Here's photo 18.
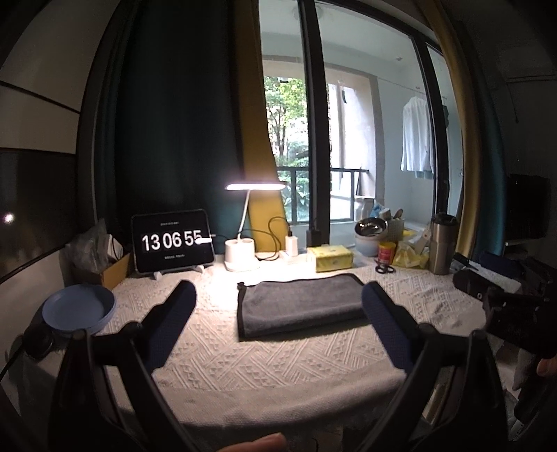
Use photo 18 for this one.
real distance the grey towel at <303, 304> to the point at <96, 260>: 50.5cm
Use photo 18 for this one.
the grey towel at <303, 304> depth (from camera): 41.6cm
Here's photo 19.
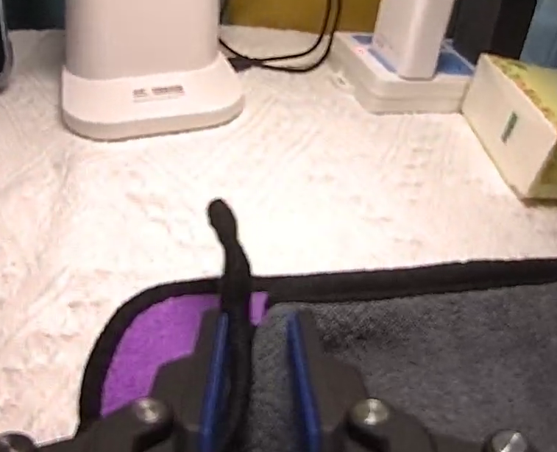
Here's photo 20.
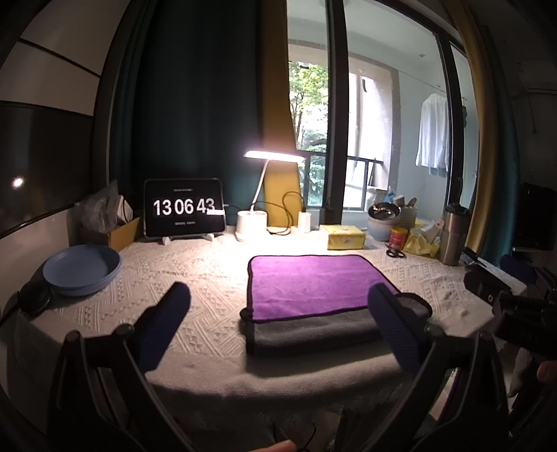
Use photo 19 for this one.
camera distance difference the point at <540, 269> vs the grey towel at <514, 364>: 3.7cm
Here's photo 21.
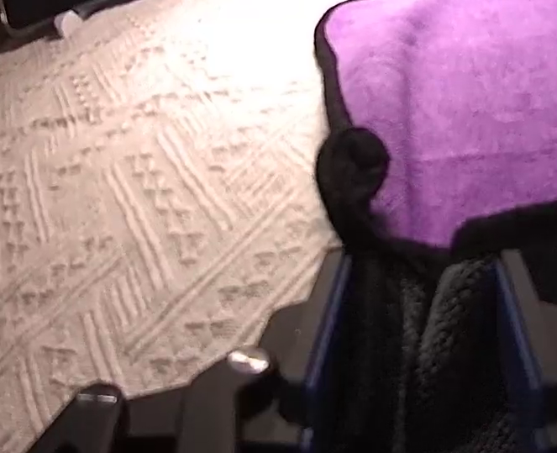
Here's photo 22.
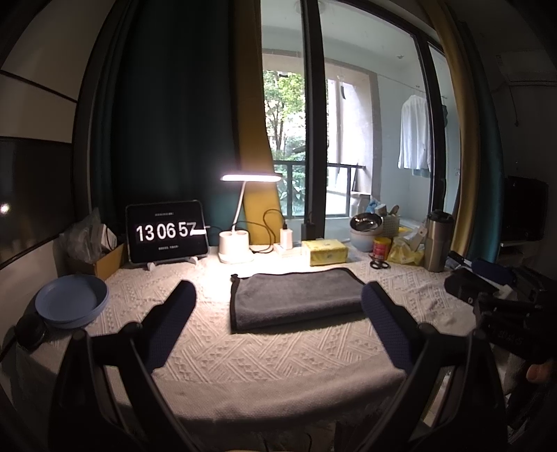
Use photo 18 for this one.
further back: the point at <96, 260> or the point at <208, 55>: the point at <208, 55>
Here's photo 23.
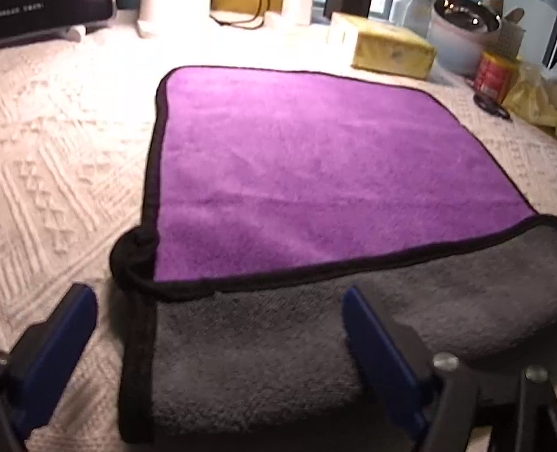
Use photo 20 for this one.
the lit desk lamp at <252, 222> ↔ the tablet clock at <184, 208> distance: 21.1cm
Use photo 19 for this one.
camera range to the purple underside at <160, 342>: 14.1cm
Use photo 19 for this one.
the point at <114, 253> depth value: 16.7cm
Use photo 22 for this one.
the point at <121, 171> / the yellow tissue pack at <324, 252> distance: 69.4cm
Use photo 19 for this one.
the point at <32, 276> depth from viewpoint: 15.3cm
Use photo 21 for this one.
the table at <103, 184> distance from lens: 24.3cm
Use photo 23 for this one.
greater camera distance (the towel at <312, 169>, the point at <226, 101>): the point at <226, 101>
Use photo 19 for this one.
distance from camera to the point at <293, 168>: 22.0cm
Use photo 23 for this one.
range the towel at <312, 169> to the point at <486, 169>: 17.3cm
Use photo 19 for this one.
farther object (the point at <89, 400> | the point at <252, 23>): the point at <252, 23>
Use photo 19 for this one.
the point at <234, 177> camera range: 21.0cm
